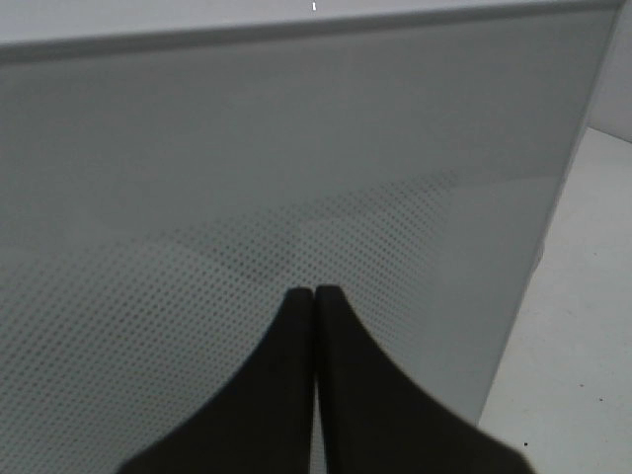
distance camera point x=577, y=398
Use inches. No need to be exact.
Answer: Somewhere near 13 in.
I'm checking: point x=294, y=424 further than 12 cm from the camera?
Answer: no
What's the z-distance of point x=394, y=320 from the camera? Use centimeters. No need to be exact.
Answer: The depth is 18 cm.
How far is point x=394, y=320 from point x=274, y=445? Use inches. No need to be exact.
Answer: About 5 in, straight-line.
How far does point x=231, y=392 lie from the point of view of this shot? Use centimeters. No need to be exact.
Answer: The depth is 8 cm.
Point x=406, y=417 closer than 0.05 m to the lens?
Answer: no
